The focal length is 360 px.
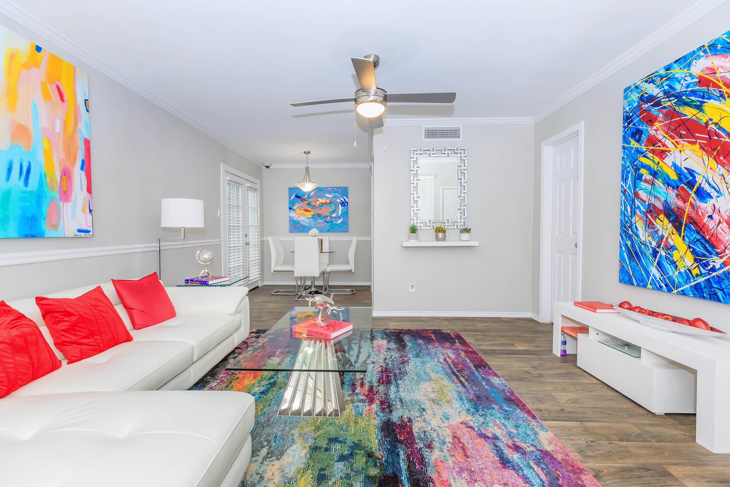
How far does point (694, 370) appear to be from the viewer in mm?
2068

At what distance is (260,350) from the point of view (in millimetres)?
2020

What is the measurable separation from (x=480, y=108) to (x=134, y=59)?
3326 millimetres

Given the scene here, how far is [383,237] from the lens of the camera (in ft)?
14.5

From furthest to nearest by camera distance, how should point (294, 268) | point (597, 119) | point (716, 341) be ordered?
point (294, 268) > point (597, 119) > point (716, 341)

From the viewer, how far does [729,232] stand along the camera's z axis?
6.57 feet

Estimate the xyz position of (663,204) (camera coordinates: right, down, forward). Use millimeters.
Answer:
(2007, -259, 2389)

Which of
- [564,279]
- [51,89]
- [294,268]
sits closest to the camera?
[51,89]

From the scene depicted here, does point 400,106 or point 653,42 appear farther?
point 400,106

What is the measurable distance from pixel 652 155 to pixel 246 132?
4.45 meters

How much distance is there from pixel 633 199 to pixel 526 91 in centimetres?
151

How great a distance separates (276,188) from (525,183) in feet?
15.7

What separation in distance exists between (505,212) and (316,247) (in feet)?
9.30

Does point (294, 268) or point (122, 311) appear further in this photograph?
point (294, 268)

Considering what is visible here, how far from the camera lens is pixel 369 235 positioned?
734 cm

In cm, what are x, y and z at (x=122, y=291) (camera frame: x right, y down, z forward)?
(-166, 33, 242)

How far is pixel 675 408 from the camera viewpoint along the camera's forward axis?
6.82ft

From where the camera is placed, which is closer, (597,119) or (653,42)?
(653,42)

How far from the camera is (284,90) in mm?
3430

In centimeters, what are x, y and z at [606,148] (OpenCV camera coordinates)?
(203, -79, 299)

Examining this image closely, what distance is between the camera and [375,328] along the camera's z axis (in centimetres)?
391

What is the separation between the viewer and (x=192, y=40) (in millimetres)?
2537

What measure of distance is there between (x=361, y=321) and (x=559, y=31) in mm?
2457
